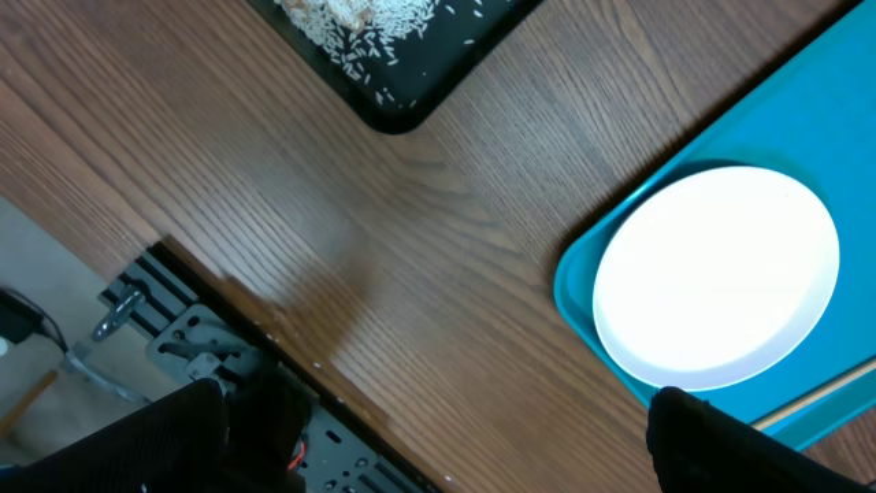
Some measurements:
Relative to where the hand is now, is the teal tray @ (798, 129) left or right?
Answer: right
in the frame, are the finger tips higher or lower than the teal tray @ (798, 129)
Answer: lower
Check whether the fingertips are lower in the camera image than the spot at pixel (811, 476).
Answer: no
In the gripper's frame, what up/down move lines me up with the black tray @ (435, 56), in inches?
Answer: up 2.2
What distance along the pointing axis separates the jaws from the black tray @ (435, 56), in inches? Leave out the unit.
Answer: 9.9
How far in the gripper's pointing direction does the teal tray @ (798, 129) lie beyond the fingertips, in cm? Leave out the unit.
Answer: 25.6
